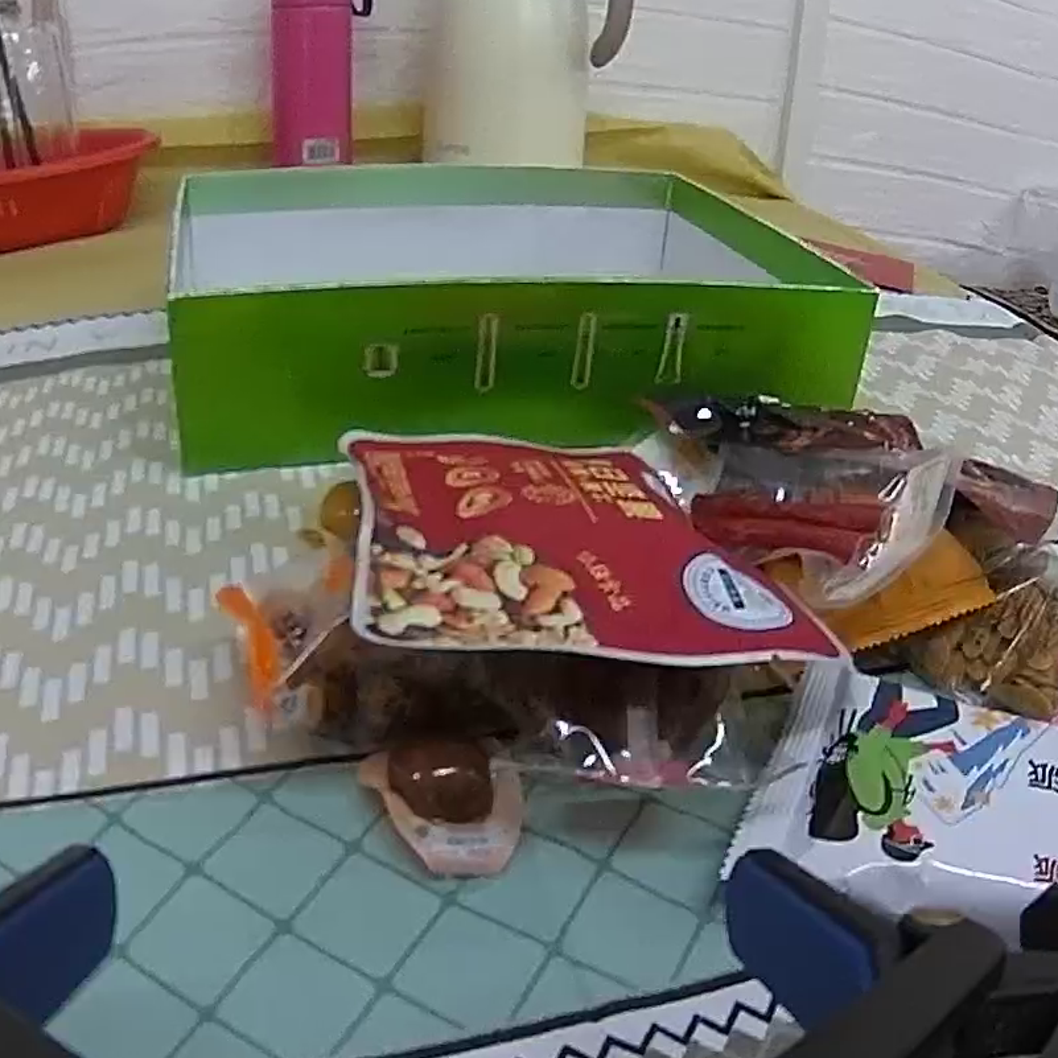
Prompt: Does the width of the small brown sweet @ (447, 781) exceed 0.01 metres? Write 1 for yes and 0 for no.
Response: 1

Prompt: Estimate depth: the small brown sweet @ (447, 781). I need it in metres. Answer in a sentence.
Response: The camera sees the small brown sweet @ (447, 781) at a depth of 0.219 metres.

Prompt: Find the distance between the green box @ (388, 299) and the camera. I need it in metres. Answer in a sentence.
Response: The green box @ (388, 299) appears at a camera distance of 0.320 metres.

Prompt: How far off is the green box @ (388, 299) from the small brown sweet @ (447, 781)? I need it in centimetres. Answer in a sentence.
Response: Measured point to point, the small brown sweet @ (447, 781) and the green box @ (388, 299) are 17.7 centimetres apart.

